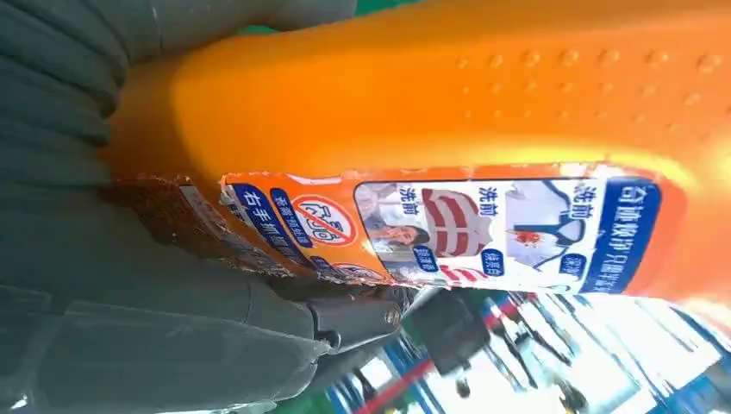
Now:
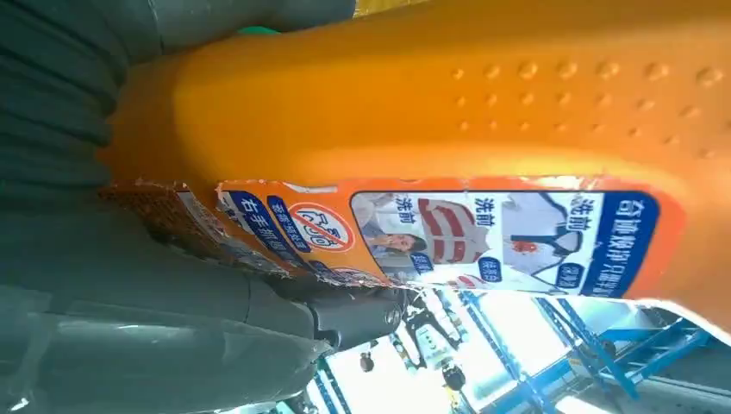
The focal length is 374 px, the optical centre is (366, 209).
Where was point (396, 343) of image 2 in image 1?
[499, 366]
